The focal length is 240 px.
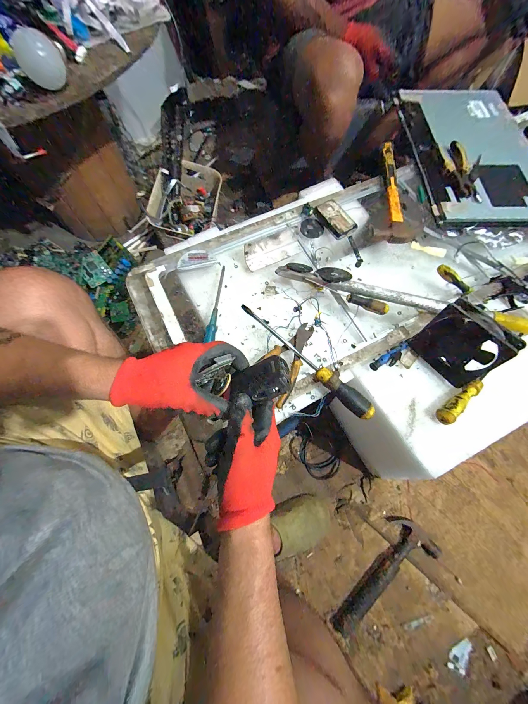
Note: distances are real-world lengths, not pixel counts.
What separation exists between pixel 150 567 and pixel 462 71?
1.473m

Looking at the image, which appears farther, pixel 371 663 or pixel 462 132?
pixel 462 132

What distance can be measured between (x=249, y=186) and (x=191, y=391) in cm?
105.9

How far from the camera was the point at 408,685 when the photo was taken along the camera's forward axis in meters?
0.532

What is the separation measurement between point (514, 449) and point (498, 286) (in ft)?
1.790

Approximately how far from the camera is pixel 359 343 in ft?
1.614

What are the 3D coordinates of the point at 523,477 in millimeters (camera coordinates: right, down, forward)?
(746, 360, 700)

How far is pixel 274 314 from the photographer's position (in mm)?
501

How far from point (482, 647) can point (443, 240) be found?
96.5cm

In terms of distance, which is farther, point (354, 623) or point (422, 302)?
point (354, 623)

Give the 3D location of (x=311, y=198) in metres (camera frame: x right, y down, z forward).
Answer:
(0.121, -0.387, 0.614)

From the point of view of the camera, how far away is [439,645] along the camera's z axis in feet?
1.838

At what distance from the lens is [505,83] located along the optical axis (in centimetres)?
101.4

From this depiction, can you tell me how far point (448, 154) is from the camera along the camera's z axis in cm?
62.6

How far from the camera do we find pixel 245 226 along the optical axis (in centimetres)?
57.7

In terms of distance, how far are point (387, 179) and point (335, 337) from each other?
0.470 m

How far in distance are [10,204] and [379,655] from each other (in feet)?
4.999

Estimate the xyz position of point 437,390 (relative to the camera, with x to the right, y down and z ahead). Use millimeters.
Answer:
(329, 73, 462)

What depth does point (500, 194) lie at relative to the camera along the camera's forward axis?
0.610 metres

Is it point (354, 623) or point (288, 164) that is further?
point (288, 164)

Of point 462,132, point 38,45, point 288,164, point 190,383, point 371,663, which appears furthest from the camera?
point 288,164

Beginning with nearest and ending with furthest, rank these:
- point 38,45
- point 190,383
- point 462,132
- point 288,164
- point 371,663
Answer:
1. point 190,383
2. point 38,45
3. point 371,663
4. point 462,132
5. point 288,164

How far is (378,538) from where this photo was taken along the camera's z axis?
62.6 cm
